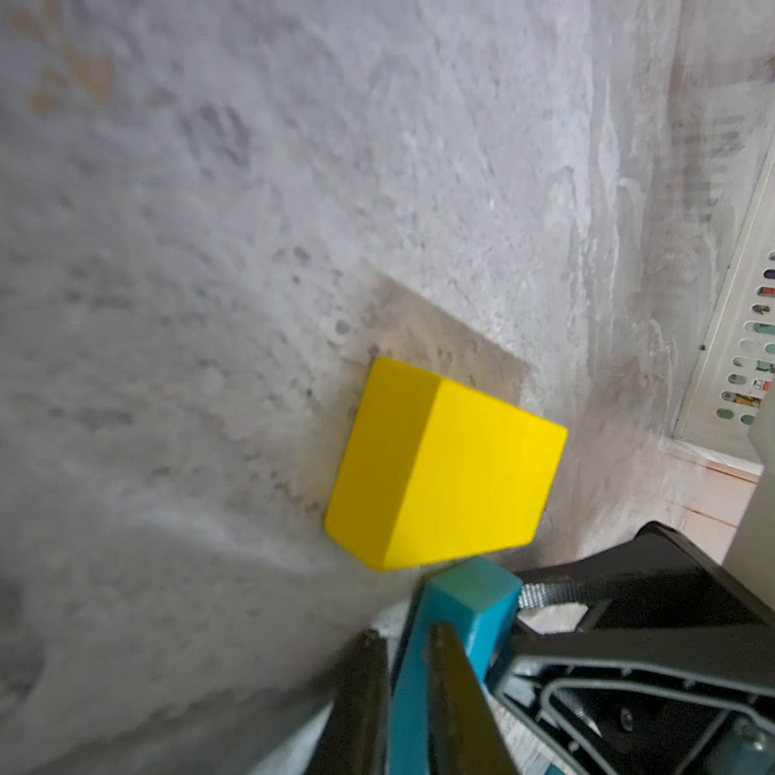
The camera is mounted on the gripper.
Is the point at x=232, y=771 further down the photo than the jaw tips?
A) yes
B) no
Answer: A)
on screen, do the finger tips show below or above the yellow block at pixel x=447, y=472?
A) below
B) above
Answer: A)
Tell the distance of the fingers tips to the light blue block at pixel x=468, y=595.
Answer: 17 millimeters.
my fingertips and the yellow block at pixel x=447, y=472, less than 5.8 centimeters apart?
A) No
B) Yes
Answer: B)
